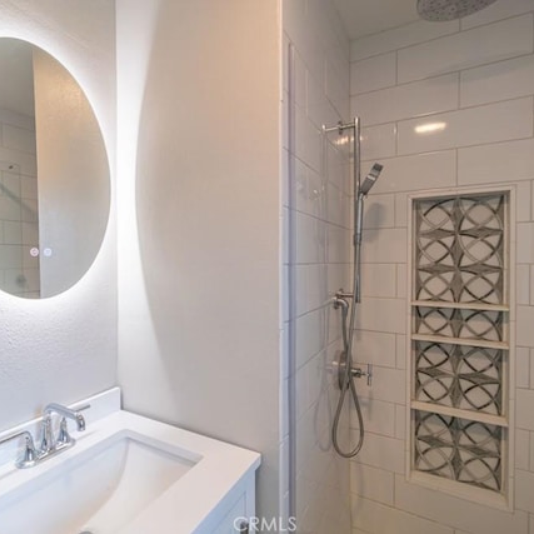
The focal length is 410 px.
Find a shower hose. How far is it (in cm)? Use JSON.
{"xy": [347, 377], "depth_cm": 138.4}
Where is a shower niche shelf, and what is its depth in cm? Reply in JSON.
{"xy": [459, 344], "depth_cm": 140.7}
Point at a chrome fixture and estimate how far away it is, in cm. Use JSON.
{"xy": [355, 295], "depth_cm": 136.1}
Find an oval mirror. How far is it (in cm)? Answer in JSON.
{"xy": [19, 168], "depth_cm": 98.8}
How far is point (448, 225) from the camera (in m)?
1.43
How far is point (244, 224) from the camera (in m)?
0.97
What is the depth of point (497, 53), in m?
1.31
